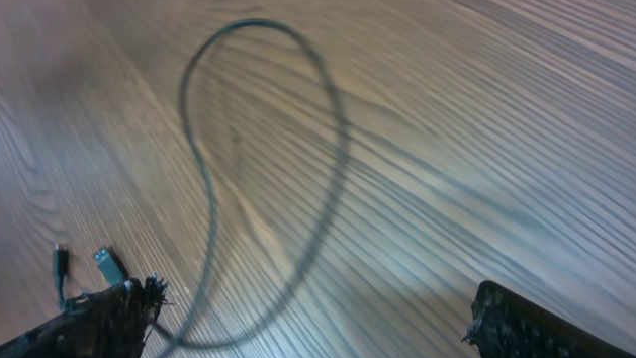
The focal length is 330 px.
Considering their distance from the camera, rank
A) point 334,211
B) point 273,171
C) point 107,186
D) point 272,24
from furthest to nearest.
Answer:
point 107,186, point 272,24, point 273,171, point 334,211

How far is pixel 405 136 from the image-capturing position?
214mm

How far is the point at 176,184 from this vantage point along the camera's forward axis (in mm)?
281

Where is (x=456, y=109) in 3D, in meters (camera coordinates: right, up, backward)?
(0.087, 0.044, -0.205)

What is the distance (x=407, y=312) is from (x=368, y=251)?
0.042 metres

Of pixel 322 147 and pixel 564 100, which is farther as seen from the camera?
pixel 322 147

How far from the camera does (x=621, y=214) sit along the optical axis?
16.5cm

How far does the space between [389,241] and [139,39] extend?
0.327m

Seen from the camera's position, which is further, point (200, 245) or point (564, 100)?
point (200, 245)

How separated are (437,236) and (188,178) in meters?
0.201

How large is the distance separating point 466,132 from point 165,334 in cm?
26.4

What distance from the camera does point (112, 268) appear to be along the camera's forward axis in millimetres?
285

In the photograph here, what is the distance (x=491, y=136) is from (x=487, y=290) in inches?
5.19

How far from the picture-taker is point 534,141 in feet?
0.610

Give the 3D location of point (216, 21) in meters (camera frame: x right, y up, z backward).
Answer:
(-0.094, 0.146, -0.302)

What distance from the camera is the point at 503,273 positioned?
0.179 m

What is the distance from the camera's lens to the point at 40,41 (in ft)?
1.371

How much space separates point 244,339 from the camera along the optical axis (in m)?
0.229

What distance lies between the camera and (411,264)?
198 mm

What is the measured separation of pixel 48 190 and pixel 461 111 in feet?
1.352

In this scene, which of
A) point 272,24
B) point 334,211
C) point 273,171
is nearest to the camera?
point 334,211

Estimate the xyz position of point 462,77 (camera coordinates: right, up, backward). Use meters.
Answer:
(0.092, 0.065, -0.208)

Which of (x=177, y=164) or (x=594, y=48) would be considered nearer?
(x=594, y=48)
